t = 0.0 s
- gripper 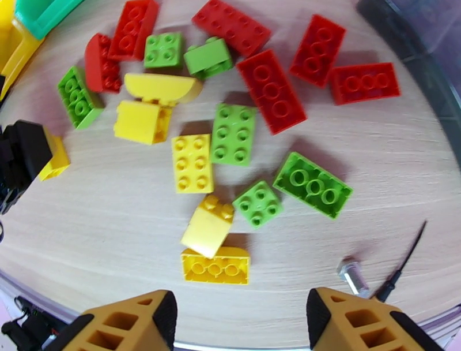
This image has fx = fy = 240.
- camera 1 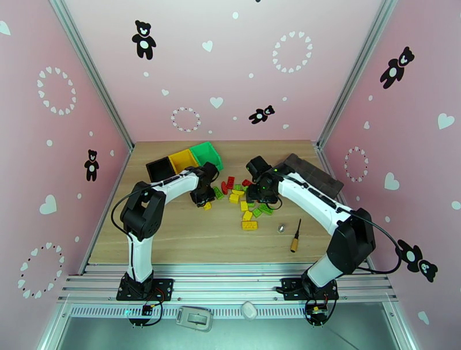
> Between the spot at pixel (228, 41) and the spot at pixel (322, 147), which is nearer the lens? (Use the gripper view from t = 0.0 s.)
Going with the spot at pixel (228, 41).
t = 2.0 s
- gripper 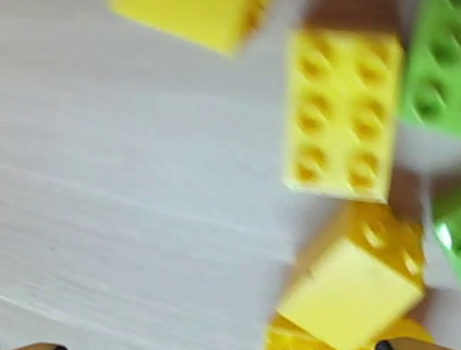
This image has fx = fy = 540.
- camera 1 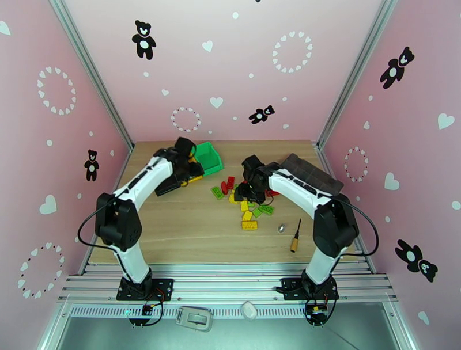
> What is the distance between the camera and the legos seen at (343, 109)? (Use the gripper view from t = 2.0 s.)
It's about 5.9 inches away.
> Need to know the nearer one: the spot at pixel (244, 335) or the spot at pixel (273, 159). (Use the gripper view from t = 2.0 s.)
The spot at pixel (273, 159) is closer to the camera.
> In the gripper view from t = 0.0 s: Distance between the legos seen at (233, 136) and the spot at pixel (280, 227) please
I get 3.7 inches.
